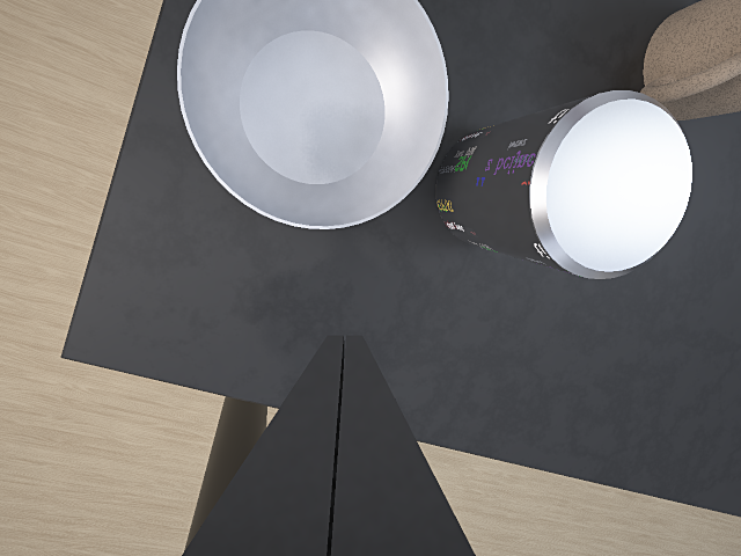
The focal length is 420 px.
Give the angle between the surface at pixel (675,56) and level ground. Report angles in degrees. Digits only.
89
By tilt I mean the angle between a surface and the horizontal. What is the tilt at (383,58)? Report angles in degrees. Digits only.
47
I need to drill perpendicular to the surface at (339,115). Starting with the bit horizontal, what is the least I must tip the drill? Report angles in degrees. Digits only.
90
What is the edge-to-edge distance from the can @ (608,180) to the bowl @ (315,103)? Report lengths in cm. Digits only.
1.8
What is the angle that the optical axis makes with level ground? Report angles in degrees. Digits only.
73
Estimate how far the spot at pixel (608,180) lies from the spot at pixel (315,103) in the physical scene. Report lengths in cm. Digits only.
15.4
